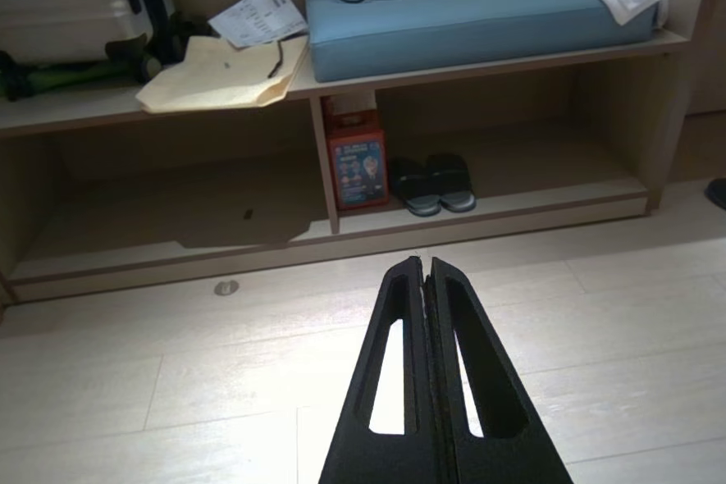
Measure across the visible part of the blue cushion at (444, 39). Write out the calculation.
Physical size ≈ 70.5 cm
Edges: (310, 39), (648, 39)
Apparent size = 648 - 310 = 338 px
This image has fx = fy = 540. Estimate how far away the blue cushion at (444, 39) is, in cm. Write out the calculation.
Depth = focal length * physical size / apparent size = 540 * 70.5 / 338 = 112.6 cm
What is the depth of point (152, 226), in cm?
139.7
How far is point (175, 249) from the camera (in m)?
1.308
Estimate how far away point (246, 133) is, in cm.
159.8
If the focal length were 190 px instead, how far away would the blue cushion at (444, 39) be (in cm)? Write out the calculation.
Depth = focal length * physical size / apparent size = 190 * 70.5 / 338 = 39.6 cm
